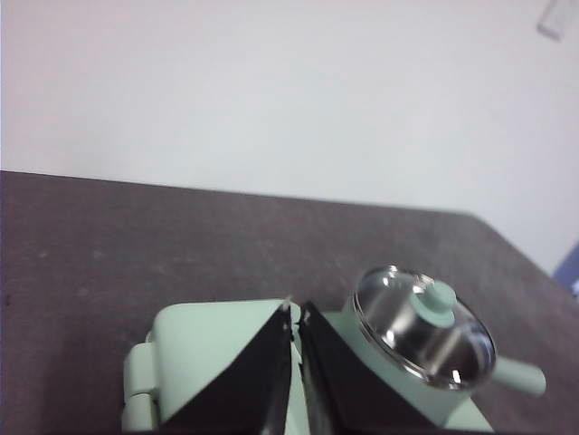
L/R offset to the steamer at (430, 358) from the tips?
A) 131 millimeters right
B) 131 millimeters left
A

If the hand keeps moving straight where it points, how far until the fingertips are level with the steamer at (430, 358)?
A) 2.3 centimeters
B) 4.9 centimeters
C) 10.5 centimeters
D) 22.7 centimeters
D

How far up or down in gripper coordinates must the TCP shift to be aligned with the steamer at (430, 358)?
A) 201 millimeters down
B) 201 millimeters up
A

